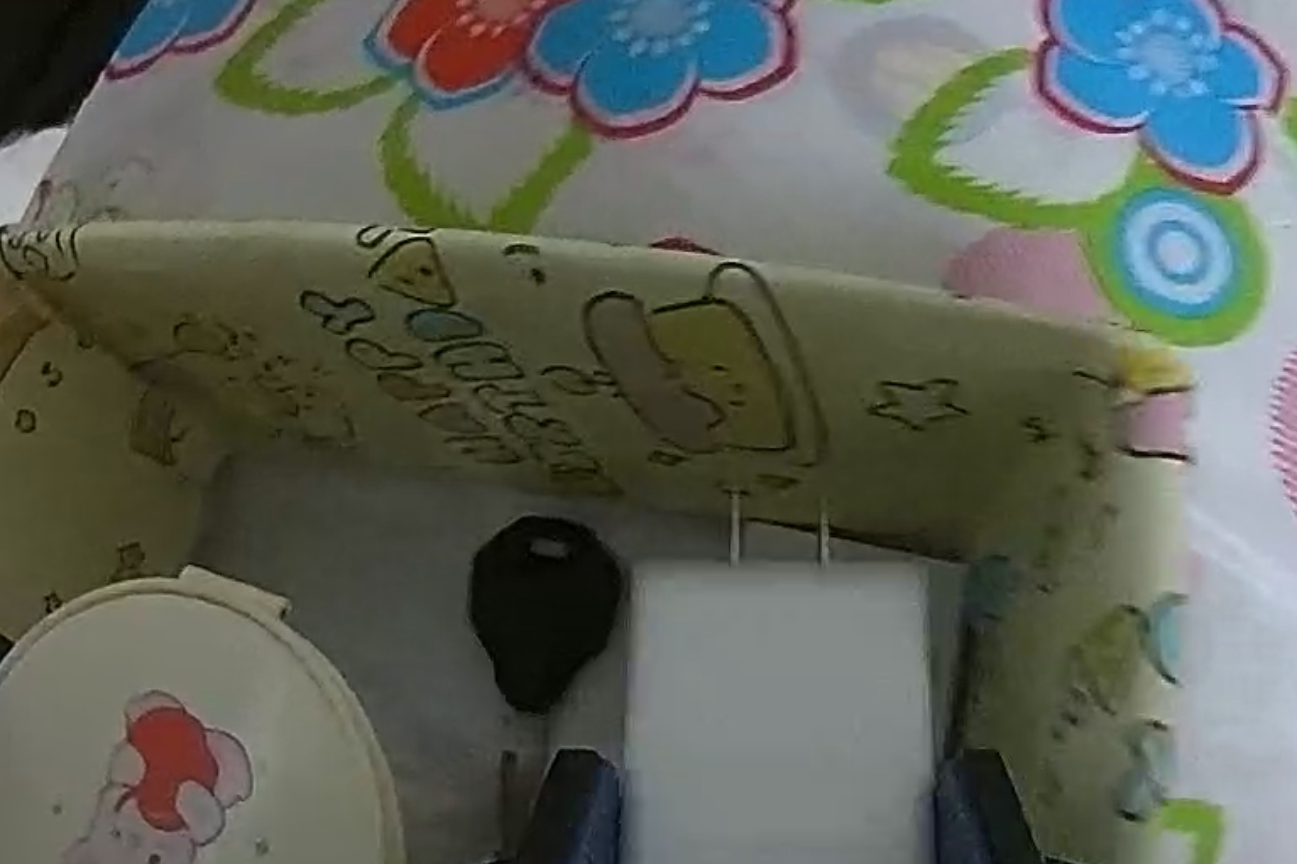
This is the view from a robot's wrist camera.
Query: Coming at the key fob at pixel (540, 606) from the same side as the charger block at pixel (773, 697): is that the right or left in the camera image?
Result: right
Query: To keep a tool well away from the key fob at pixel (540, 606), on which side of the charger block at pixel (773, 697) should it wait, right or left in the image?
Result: right
